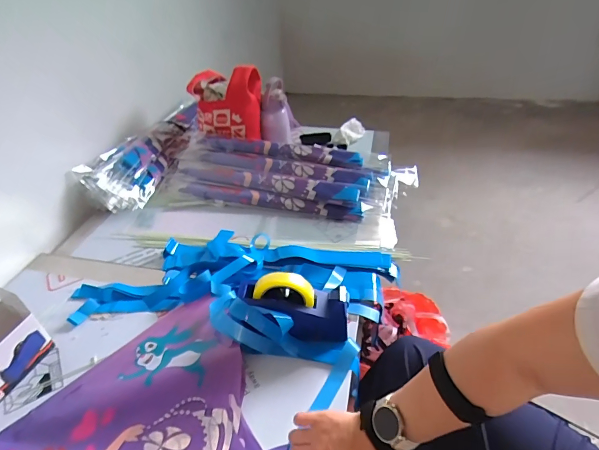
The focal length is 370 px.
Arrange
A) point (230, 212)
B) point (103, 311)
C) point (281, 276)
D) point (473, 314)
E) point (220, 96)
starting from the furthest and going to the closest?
1. point (473, 314)
2. point (220, 96)
3. point (230, 212)
4. point (103, 311)
5. point (281, 276)

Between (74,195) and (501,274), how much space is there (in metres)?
1.551

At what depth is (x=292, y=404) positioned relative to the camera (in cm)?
62.0

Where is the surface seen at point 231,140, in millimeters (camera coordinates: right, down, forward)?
(-220, -272, 1193)

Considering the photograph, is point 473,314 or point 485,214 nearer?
point 473,314

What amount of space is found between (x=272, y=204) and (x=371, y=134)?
581 mm

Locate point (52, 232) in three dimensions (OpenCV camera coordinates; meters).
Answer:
(-0.643, 0.020, 0.966)

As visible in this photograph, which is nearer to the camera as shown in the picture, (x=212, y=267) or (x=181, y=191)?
(x=212, y=267)

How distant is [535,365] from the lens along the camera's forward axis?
336 mm

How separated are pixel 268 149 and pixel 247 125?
12.4 cm

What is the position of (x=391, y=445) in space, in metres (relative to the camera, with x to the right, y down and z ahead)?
(0.109, 0.262, 0.441)

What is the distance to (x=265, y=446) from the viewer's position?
0.563 m

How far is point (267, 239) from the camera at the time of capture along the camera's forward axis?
90.7 centimetres

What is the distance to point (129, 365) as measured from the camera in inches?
26.16

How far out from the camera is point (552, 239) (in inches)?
65.37

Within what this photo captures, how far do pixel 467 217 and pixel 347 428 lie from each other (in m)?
1.426

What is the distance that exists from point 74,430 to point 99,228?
0.553 m

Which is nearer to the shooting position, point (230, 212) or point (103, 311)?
point (103, 311)

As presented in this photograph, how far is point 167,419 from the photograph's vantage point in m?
0.594

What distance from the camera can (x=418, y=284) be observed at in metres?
1.431

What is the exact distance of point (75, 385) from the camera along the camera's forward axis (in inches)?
25.60

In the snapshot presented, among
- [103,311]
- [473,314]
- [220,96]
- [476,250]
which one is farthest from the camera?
[476,250]

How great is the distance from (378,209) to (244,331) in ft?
1.692
